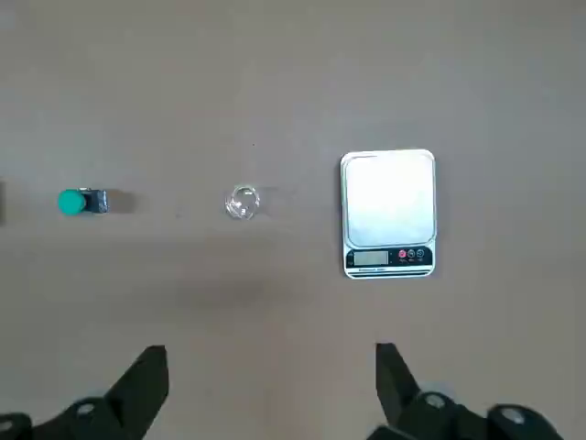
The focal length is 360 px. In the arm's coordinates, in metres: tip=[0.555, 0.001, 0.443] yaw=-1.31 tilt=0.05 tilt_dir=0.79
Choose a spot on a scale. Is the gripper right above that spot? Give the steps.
Scale: pixel (387, 185)
Where the gripper would land: (296, 234)
Offset right in the picture ≈ 0.141 m
Offset up in the picture ≈ 0.078 m
Picture right, in the arm's axes = (cos(yaw), sin(yaw)) = (cos(-1.31), sin(-1.31)) = (0.258, -0.966)
Picture up, in the arm's axes = (-sin(yaw), cos(yaw)) = (0.966, 0.258)
Move = offset right * picture right + offset up * picture up = 0.141 * (0.258, -0.966) + 0.078 * (0.966, 0.258) = (0.112, -0.116) m
Target = tip + move = (0.555, 0.001) + (0.112, -0.116) = (0.667, -0.115) m
Distance to move = sqrt(0.112^2 + (-0.116)^2) = 0.161 m
Lined up (within 0.02 m)? 0.161 >= 0.02, so no
